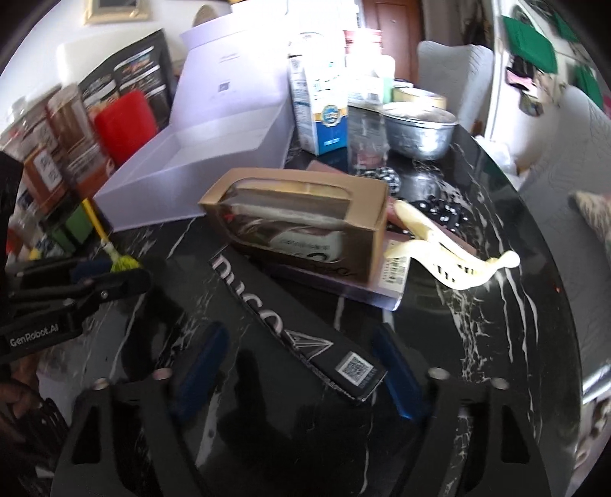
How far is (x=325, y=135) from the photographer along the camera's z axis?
24.2 centimetres

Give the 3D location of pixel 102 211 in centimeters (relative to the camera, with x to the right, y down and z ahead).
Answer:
(-24.5, -6.2, 21.0)

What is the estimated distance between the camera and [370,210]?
0.314ft

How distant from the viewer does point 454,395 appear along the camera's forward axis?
0.054 m

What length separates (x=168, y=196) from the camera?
0.197 metres

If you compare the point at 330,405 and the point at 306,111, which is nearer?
the point at 330,405

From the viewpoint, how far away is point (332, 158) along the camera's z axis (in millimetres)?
251

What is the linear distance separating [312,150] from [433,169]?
14.3 centimetres

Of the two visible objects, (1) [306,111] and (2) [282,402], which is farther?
(1) [306,111]

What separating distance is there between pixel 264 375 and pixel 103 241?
139mm

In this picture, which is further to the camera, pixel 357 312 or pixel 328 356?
pixel 357 312

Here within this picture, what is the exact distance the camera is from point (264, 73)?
0.972ft

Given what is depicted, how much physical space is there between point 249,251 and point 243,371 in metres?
0.071

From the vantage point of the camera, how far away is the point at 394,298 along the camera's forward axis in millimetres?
119

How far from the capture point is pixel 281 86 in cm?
29.5

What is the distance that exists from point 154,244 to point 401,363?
0.229 m

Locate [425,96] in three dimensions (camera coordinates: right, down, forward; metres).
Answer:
(0.212, -0.278, 0.283)
